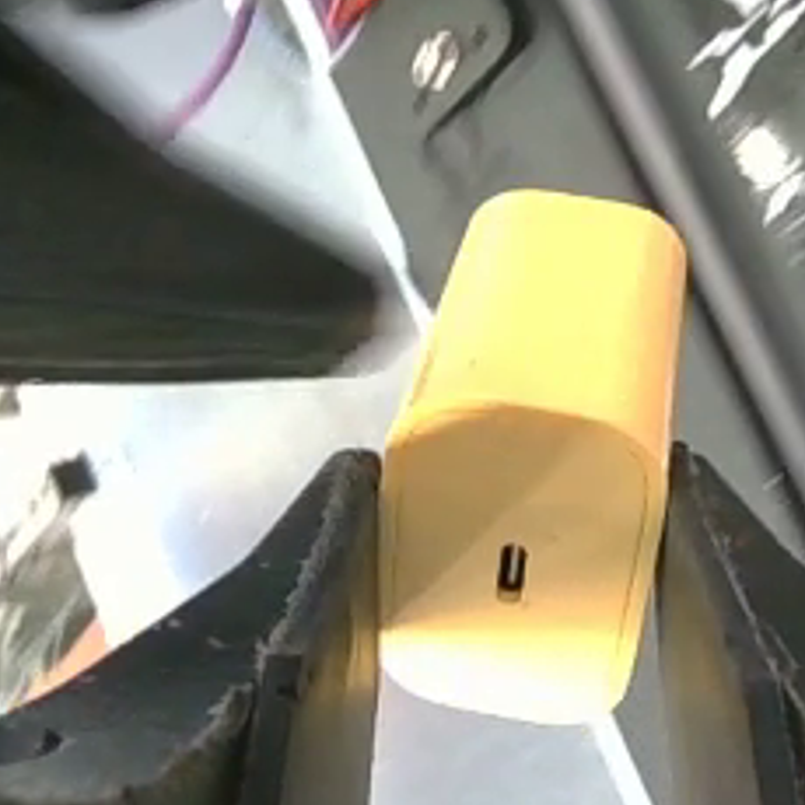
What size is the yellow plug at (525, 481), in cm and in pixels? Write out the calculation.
True span ≈ 5.7 cm
Edge pixels: (492, 712), (566, 196)
Apparent span = √((566 − 492)² + (712 − 196)²) = 521 px
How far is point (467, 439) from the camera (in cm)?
12.5
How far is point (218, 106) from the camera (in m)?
0.598
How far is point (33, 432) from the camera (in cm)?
88.1
